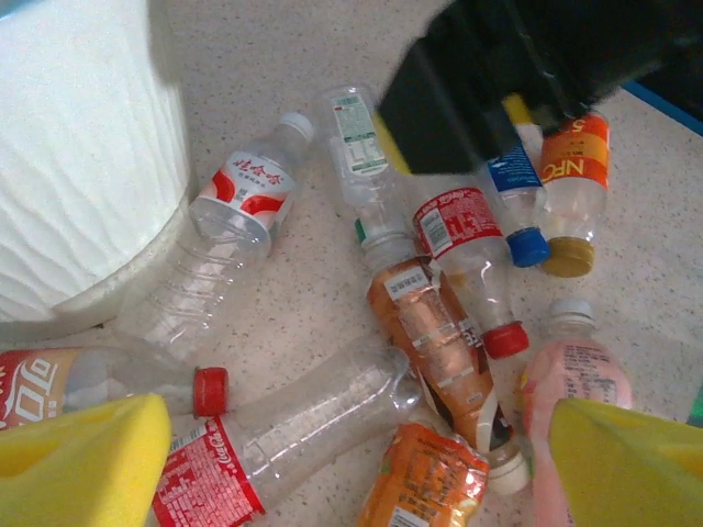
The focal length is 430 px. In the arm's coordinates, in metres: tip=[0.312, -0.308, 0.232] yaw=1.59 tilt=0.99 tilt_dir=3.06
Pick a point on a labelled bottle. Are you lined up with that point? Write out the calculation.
Labelled bottle: pixel (171, 312)
Where the gripper would land if lowered vertically: (310, 471)
Offset right in the image ≈ -0.098 m
Offset up in the image ≈ 0.094 m
Image right, in the arm's axes = (cos(yaw), sin(yaw)) = (cos(1.59), sin(1.59)) = (-0.019, 1.000)
Image up, in the arm's axes = (-sin(yaw), cos(yaw)) = (-1.000, -0.019)
Move = offset right × image right + offset up × image up = -0.098 × (-0.019, 1.000) + 0.094 × (-1.000, -0.019) = (-0.092, -0.100) m
Target = tip + move = (0.312, -0.308) + (-0.092, -0.100) = (0.220, -0.408) m
Length of the move = √((-0.092)² + (-0.100)²) = 0.136 m
Lined up (within 0.02 m)? 0.136 ≥ 0.02, so no
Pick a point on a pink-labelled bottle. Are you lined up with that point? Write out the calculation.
Pink-labelled bottle: pixel (575, 367)
Where the gripper would land if lowered vertically: (310, 471)
Offset right in the image ≈ 0.166 m
Offset up in the image ≈ 0.062 m
Image right, in the arm's axes = (cos(yaw), sin(yaw)) = (cos(1.59), sin(1.59)) = (-0.019, 1.000)
Image up, in the arm's axes = (-sin(yaw), cos(yaw)) = (-1.000, -0.019)
Move = offset right × image right + offset up × image up = 0.166 × (-0.019, 1.000) + 0.062 × (-1.000, -0.019) = (-0.065, 0.165) m
Target = tip + move = (0.312, -0.308) + (-0.065, 0.165) = (0.247, -0.143) m
Length of the move = √((-0.065)² + 0.165²) = 0.177 m
Lined up (within 0.02 m)? 0.177 ≥ 0.02, so no
